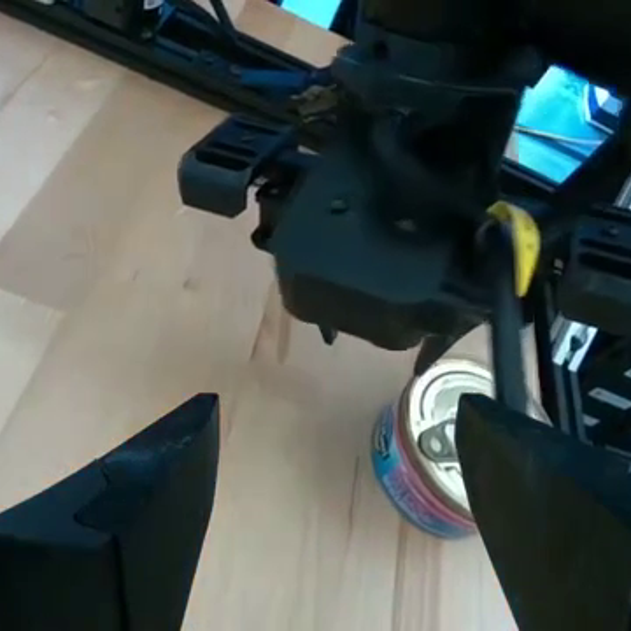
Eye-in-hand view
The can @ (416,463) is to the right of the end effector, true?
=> Yep
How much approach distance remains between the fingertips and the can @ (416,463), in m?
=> Approx. 0.123 m
